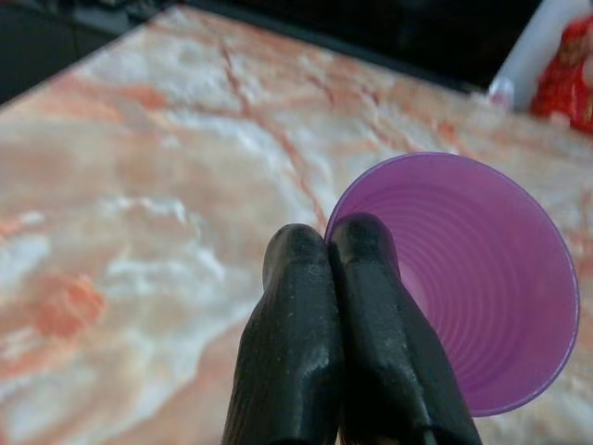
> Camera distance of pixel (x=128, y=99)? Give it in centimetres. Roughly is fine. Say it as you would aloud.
forty-one centimetres
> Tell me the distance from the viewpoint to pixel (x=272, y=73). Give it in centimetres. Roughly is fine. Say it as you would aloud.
fifty-six centimetres
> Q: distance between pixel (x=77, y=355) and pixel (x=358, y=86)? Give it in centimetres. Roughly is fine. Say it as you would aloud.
fifty-five centimetres
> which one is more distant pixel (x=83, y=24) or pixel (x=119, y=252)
pixel (x=83, y=24)
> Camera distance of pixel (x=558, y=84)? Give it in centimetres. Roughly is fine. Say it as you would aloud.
one hundred three centimetres
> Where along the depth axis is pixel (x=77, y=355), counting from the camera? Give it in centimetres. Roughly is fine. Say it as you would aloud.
twenty centimetres
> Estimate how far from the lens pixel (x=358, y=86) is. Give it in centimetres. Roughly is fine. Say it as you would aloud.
sixty-one centimetres
